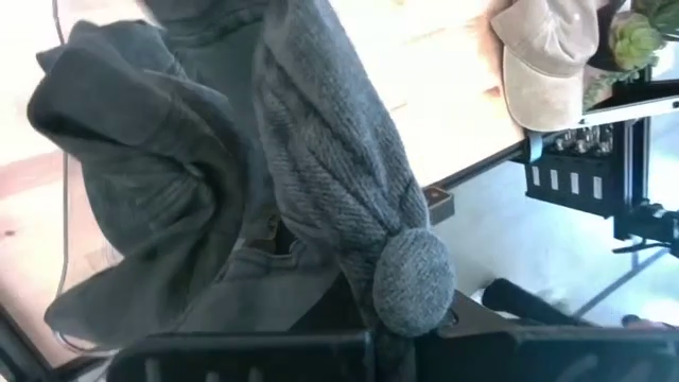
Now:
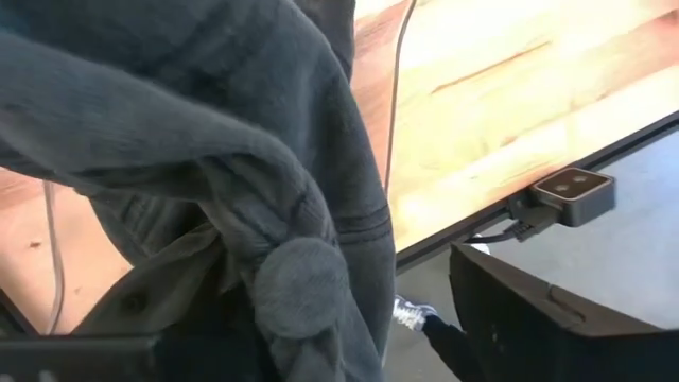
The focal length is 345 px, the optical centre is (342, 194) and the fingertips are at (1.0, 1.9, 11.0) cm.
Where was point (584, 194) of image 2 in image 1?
[435, 205]
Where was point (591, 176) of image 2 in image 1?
[441, 193]
